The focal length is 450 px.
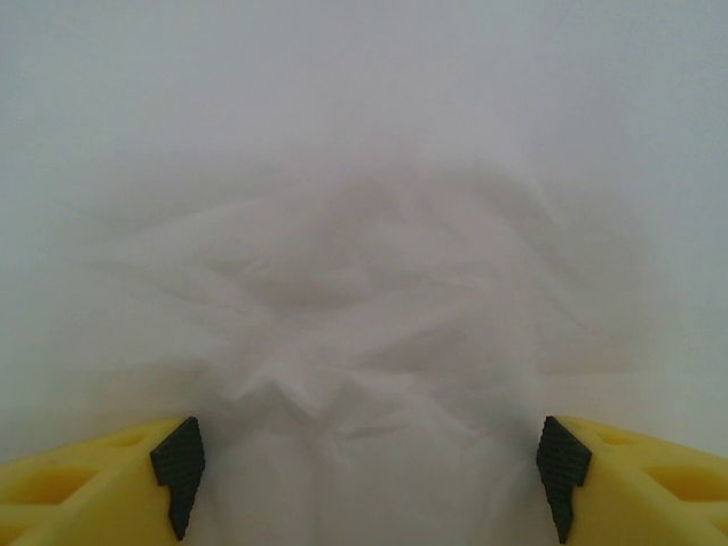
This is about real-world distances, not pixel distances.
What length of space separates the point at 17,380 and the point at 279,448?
5.4cm

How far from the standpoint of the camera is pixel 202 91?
0.317 feet

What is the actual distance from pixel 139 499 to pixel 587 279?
0.094 meters

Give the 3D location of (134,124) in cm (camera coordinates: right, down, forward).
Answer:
(-4.9, -3.2, 9.4)

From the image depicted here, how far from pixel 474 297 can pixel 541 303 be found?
15 mm

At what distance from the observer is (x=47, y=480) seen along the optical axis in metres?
0.070

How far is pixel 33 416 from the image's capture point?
0.292ft

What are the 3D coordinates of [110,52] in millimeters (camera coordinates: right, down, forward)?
(-55, -48, 97)

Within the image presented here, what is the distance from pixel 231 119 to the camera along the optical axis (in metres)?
0.096

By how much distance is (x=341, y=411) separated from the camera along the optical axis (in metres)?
0.090

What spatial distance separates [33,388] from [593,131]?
13.1 centimetres

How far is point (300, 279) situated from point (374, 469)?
41 millimetres

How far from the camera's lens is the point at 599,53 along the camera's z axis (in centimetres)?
10.2

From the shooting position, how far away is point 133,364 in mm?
91

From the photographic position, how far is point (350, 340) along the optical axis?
9.2 cm

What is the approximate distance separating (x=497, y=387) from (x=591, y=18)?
8.8 cm

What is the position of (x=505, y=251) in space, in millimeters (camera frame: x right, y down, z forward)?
(30, -5, 95)

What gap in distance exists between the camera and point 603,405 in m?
0.095
